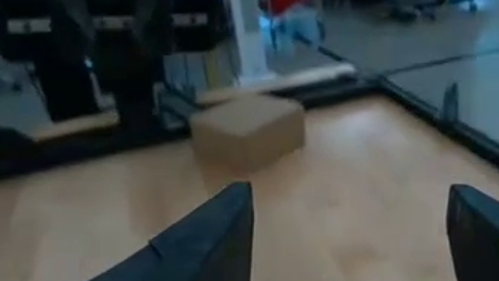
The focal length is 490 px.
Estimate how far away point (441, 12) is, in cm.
442.4
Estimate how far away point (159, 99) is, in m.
0.71
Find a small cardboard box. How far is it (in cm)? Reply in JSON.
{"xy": [245, 130], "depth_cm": 56.4}
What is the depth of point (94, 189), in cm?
57.9
